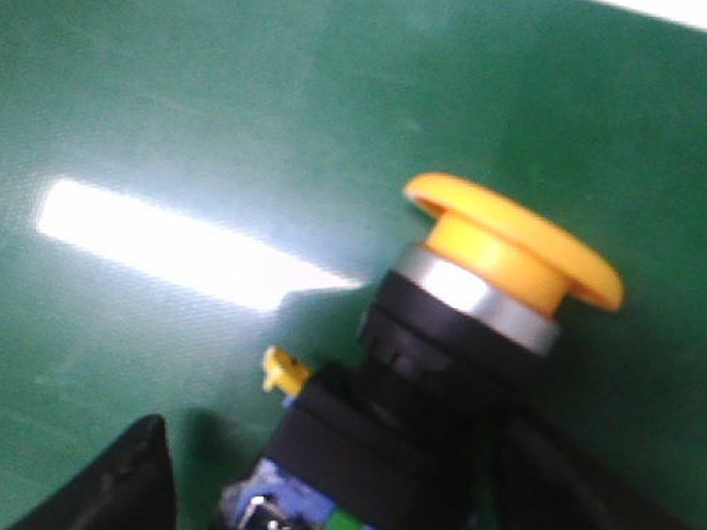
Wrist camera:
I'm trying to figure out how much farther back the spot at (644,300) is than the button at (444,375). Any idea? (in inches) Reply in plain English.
The depth of the spot at (644,300) minus the depth of the button at (444,375) comes out to 1.2 inches.
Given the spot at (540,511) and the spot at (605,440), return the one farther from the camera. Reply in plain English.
In this photo, of the spot at (540,511) and the spot at (605,440), the more distant one is the spot at (605,440).
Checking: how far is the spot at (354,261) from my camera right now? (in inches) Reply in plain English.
The spot at (354,261) sits 5.4 inches from the camera.
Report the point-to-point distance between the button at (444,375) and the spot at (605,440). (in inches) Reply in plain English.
The Euclidean distance from the button at (444,375) to the spot at (605,440) measures 1.9 inches.
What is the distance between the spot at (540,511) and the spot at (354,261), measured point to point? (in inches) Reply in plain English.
A string stretched from the spot at (540,511) to the spot at (354,261) would measure 2.4 inches.
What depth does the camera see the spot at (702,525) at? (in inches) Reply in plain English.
In this image, the depth of the spot at (702,525) is roughly 5.1 inches.
